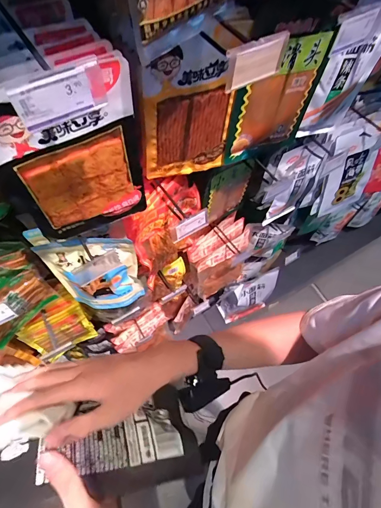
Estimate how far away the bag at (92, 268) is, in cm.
66.1
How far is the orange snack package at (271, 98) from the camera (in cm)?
57.4
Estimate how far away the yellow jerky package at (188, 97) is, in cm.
50.6
